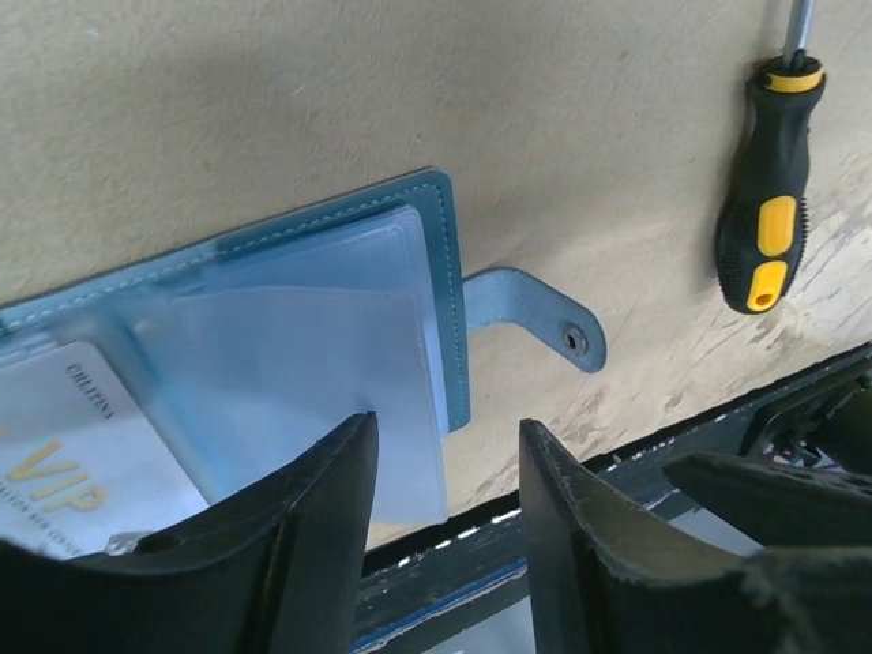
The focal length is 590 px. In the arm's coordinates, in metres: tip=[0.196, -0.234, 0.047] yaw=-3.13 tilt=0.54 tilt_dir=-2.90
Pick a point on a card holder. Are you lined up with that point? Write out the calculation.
Card holder: at (301, 314)
Where the gripper would land: (418, 388)
Offset right in the picture ~ -0.024 m
Offset up in the picture ~ 0.027 m
Picture right, in the arm's axes = (cos(yaw), sin(yaw)) = (cos(-3.13), sin(-3.13)) = (-1.000, -0.012)
Picture up, in the arm's axes = (-sin(yaw), cos(yaw)) = (0.012, -1.000)
Move = offset right * picture right + offset up * picture up = -0.024 * (-1.000, -0.012) + 0.027 * (0.012, -1.000) = (0.024, -0.027) m
Goal = tip + move = (0.196, -0.234) + (0.024, -0.027) = (0.220, -0.261) m
Length of the move = sqrt(0.024**2 + (-0.027)**2) = 0.036 m
Lined up (within 0.02 m)? 0.036 >= 0.02, so no
